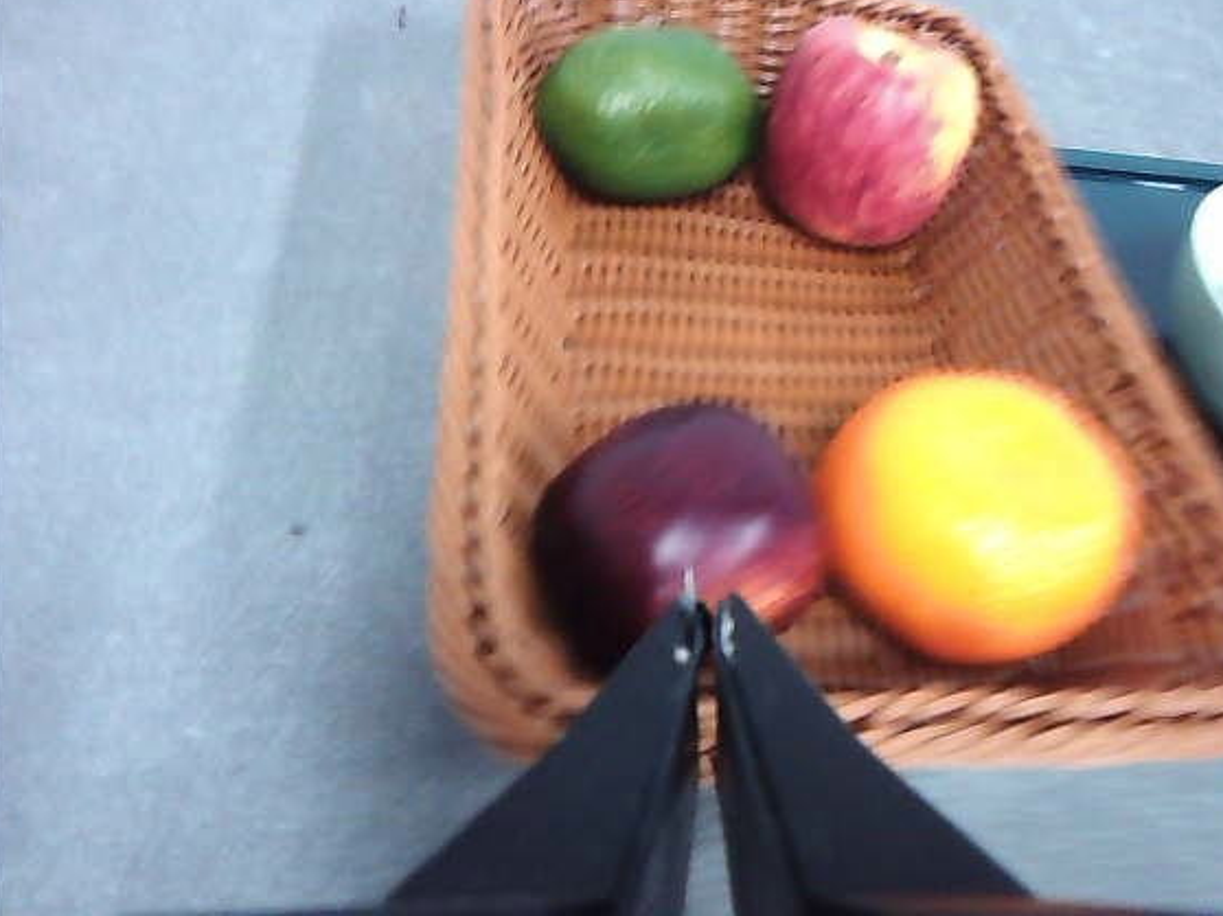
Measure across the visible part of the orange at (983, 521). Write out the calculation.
True span ≈ 7.3 cm
Edge pixels: (956, 373), (1008, 657)
Span in pixels = √((1008 - 956)² + (657 - 373)²) = 289 px
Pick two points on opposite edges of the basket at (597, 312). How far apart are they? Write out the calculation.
True span ≈ 19.9 cm
Edge pixels: (448, 351), (1163, 363)
Span in pixels = √((1163 - 448)² + (363 - 351)²) = 715 px
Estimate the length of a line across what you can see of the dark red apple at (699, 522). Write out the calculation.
True span ≈ 6.5 cm
Edge pixels: (535, 562), (812, 495)
Span in pixels = √((812 - 535)² + (562 - 495)²) = 285 px
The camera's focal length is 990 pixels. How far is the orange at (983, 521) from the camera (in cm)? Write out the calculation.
Distance from the camera = focal length × true span / span in pixels = 990 × 7.3 / 289 = 25.0 cm
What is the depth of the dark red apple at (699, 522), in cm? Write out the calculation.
Distance from the camera = focal length × true span / span in pixels = 990 × 6.5 / 285 = 22.6 cm
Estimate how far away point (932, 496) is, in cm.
23.6
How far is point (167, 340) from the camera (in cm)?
29.8
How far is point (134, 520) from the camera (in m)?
0.261
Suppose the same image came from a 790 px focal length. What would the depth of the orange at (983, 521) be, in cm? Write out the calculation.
Distance from the camera = focal length × true span / span in pixels = 790 × 7.3 / 289 = 20.0 cm
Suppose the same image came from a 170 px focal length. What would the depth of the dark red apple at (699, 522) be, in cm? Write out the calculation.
Distance from the camera = focal length × true span / span in pixels = 170 × 6.5 / 285 = 3.9 cm
